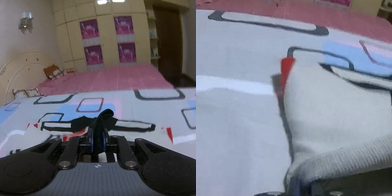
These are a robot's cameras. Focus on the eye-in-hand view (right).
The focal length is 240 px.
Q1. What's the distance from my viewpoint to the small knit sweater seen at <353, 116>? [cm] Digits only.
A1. 21.7

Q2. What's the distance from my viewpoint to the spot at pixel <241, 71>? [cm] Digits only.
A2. 28.8

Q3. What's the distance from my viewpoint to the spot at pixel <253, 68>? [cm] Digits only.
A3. 29.8

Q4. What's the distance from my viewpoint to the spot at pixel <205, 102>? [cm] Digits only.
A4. 22.4

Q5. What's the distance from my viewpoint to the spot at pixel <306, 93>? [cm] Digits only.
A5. 23.1

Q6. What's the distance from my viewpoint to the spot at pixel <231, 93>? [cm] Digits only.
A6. 24.4

